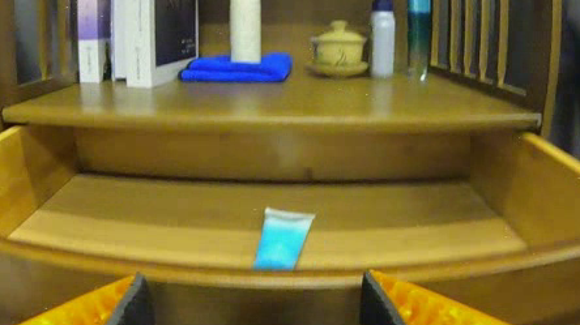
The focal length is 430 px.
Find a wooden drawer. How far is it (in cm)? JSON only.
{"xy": [16, 229], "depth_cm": 34.9}
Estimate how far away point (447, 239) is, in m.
0.346
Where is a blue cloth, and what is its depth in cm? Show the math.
Location: (208, 68)
Edges: (187, 67), (290, 67)
Span in pixels = 290 − 187 = 103 px
Actual span ≈ 13.8 cm
Distance = focal length × actual span / span in pixels = 430 × 13.8 / 103 = 57.6 cm
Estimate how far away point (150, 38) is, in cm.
50.2
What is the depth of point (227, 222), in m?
0.392
